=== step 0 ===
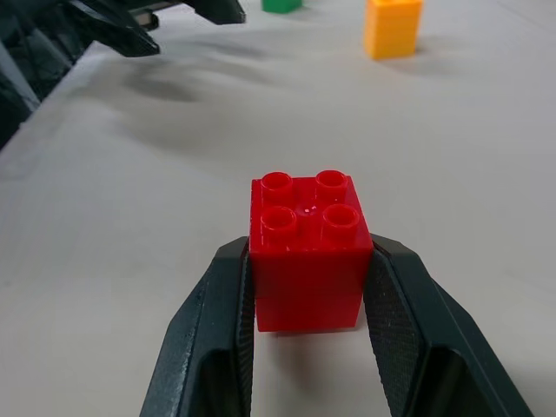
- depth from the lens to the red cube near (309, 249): 80 mm.
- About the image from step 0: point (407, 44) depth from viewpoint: 247 mm.
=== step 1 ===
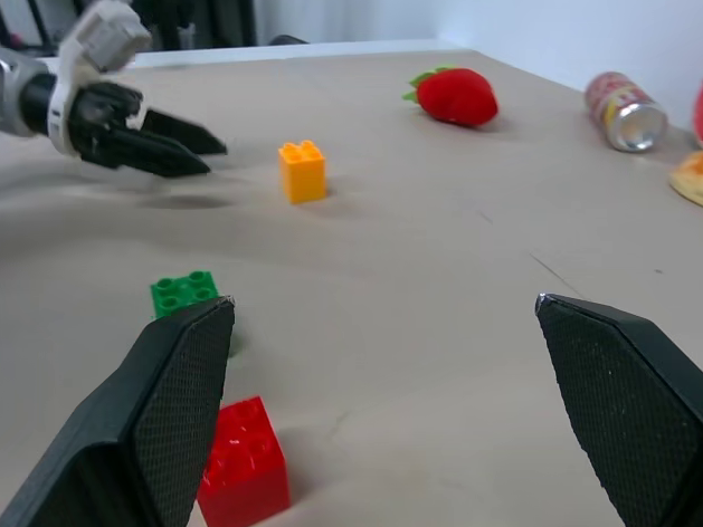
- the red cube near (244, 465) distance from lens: 146 mm.
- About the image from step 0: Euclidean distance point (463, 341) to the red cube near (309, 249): 35 mm.
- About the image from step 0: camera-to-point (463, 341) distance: 59 mm.
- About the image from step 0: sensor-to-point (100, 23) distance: 201 mm.
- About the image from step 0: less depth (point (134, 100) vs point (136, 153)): Point (136, 153).
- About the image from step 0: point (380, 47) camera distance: 246 mm.
